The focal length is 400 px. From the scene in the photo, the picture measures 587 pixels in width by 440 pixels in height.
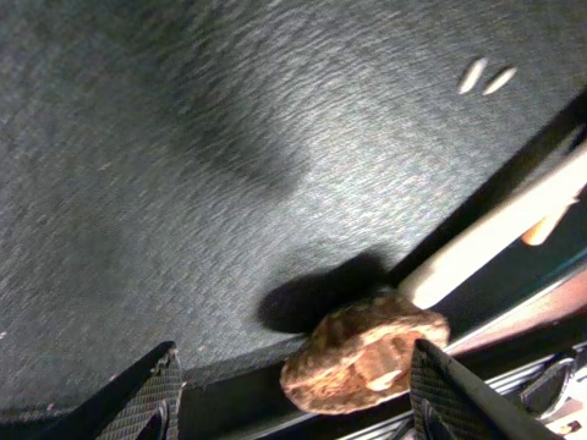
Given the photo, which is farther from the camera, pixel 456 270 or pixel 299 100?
pixel 456 270

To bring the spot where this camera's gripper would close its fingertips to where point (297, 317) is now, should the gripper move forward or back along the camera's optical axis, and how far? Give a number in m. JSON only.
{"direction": "forward", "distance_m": 0.040}

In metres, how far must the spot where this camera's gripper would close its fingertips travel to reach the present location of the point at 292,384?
0.04

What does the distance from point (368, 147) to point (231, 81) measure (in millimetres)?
37

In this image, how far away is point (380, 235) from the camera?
0.12m

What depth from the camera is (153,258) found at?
92 mm

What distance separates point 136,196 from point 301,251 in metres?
0.05

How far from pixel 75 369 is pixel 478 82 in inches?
5.07

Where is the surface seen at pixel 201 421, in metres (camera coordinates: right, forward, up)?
(-0.033, 0.141, -0.072)

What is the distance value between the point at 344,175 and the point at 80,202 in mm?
57

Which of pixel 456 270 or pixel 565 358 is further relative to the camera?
pixel 565 358

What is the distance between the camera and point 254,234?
9.9 cm

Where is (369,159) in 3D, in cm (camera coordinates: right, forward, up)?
(1.8, 9.5, 1.4)

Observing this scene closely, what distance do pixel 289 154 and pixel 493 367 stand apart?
25.5 centimetres

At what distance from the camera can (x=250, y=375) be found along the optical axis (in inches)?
5.93

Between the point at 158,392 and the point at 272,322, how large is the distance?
0.184ft

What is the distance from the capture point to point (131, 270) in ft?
0.30

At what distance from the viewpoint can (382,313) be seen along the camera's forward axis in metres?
0.13

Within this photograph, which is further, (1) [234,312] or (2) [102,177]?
(1) [234,312]

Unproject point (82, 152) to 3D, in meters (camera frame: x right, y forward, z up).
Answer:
(-0.036, 0.069, 0.012)

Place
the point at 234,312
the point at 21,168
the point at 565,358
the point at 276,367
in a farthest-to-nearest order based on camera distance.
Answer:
the point at 565,358
the point at 276,367
the point at 234,312
the point at 21,168

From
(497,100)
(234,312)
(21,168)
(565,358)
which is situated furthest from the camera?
(565,358)

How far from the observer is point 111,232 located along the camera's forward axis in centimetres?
8.3

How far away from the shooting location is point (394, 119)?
3.50 inches

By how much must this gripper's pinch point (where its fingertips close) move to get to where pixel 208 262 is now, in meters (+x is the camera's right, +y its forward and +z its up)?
(-0.022, 0.005, 0.023)

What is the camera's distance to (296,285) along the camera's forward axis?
12.2 cm

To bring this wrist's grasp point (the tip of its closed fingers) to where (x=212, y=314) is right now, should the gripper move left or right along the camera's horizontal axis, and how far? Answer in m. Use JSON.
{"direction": "left", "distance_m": 0.024}
